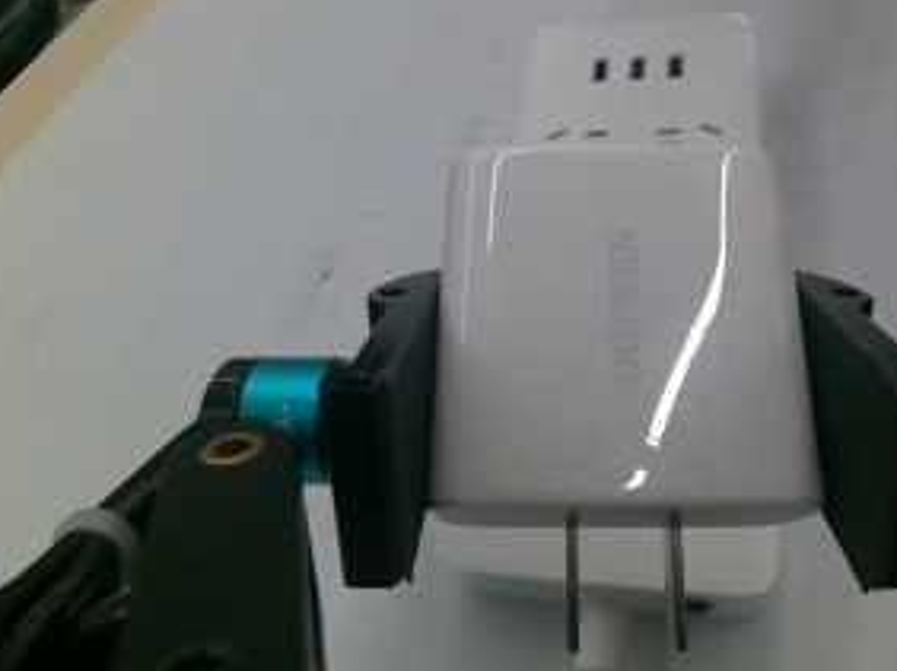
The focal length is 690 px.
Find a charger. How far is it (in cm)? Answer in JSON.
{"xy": [621, 415], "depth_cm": 8.9}
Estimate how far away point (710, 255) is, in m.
0.096
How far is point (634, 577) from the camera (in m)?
0.165
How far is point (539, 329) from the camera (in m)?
0.094
